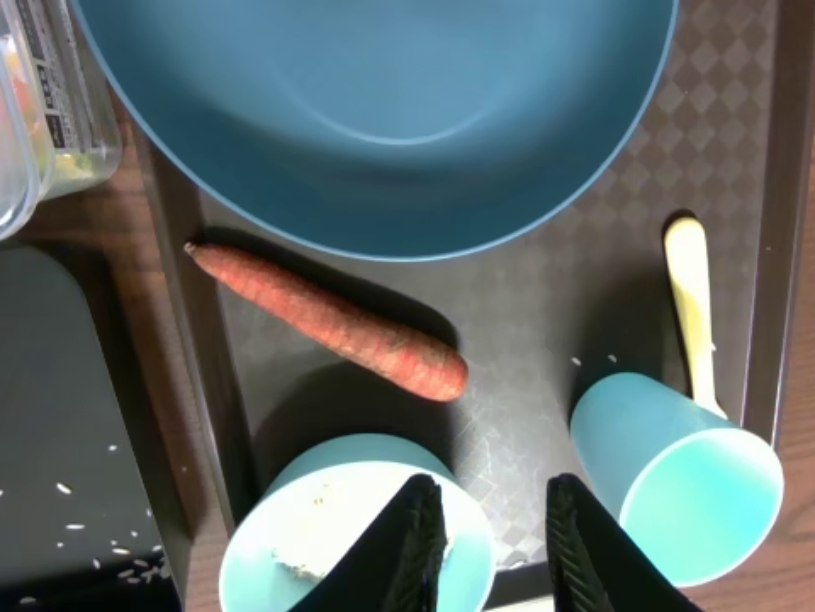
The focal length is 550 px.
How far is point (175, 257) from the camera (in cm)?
22.7
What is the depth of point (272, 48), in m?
0.22
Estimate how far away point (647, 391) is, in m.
0.27
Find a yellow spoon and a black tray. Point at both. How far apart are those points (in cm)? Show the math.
Yellow spoon: at (685, 237), depth ≈ 27.7 cm
Black tray: at (549, 306), depth ≈ 27.8 cm
Gap in the image plane ≈ 7.7 cm
Depth gap = 27.8 − 27.7 = 0.1 cm
Straight-line distance = √(gap in the image plane² + depth gap²) = √(7.7² + 0.1²) = 7.7 cm
